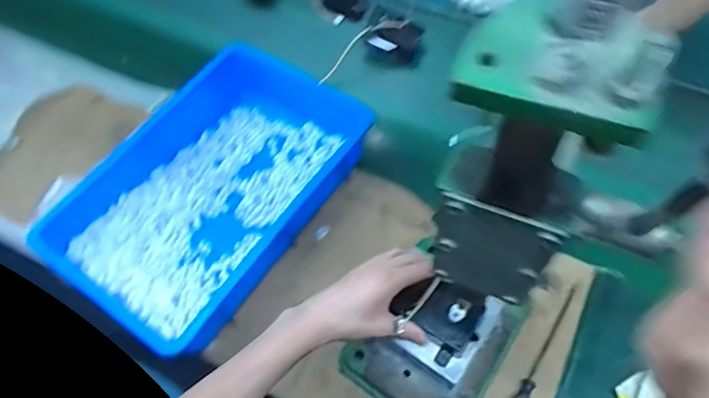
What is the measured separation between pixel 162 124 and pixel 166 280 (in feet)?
0.757

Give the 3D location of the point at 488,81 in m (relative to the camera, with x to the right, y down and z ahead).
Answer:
(0.059, -0.052, 0.220)

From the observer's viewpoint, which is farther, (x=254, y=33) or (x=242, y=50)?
(x=254, y=33)

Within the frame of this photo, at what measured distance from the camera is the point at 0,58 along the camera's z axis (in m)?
0.901

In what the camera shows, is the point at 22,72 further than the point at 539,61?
Yes

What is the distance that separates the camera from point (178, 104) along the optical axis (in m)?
0.745

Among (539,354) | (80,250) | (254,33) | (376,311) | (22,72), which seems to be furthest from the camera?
(254,33)

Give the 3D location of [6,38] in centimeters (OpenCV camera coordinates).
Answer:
(-65.8, -30.4, 94.3)

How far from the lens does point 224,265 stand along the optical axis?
0.684 m

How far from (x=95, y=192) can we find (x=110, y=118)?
9.53 inches

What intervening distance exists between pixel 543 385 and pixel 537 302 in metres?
0.099

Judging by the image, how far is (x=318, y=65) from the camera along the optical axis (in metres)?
1.181

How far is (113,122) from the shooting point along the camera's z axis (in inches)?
34.55

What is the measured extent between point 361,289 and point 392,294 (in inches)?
1.32

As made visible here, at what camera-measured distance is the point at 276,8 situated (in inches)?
41.23

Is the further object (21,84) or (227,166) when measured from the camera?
(21,84)

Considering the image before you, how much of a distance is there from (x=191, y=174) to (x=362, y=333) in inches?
15.58

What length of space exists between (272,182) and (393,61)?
319 millimetres

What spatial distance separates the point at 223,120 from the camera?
2.647 feet

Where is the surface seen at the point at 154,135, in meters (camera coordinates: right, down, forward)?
(-0.294, -0.093, 0.732)

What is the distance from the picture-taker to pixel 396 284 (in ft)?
1.646

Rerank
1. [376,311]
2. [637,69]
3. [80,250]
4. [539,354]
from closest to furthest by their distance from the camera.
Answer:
[637,69]
[376,311]
[539,354]
[80,250]

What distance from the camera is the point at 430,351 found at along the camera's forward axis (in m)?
0.531
